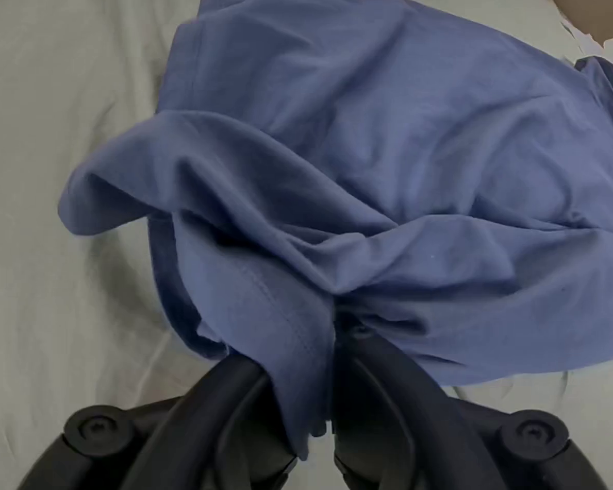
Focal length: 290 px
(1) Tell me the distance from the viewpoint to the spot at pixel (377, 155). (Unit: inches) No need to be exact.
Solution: 5 inches.
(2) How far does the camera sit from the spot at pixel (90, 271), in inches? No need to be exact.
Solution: 4 inches.
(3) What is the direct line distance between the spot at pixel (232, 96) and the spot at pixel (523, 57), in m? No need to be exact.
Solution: 0.27 metres.
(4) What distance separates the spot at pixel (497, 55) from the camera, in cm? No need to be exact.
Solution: 18 centimetres.
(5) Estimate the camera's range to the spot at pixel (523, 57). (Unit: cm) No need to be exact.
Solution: 19 centimetres.
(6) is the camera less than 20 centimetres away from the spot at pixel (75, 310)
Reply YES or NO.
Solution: YES.
